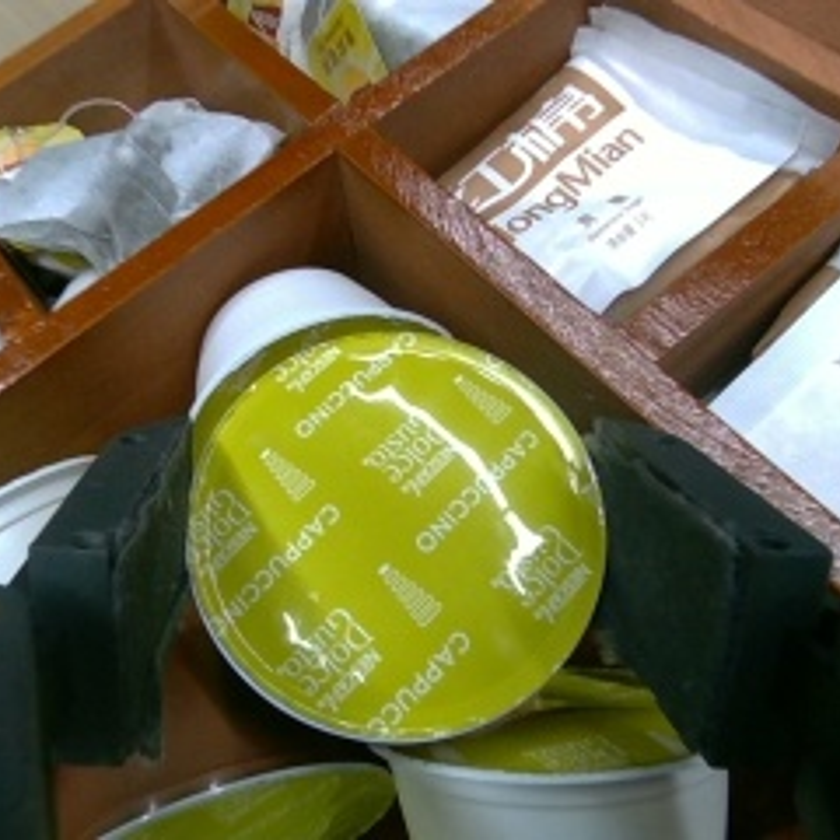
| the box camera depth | 11.9 centimetres |
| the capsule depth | 8.4 centimetres |
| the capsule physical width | 4.6 centimetres |
